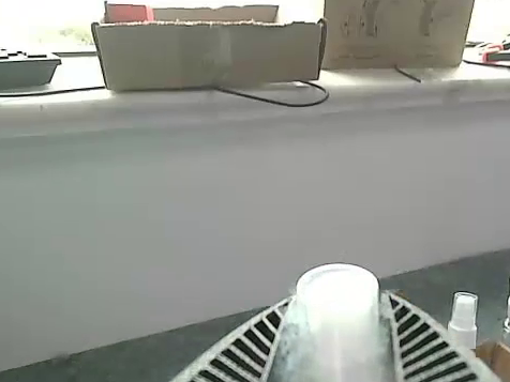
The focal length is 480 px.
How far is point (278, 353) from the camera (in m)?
0.113
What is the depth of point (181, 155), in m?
0.466
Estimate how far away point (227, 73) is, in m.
0.404
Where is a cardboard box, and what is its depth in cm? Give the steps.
Pixel: (194, 47)
Edges: (97, 50), (323, 42)
Span in the image = sqrt((323 - 97)^2 + (50 - 42)^2) = 226 px
Actual span: about 17.7 cm
Distance from the camera = focal length * actual span / span in the image = 480 * 17.7 / 226 = 37.6 cm
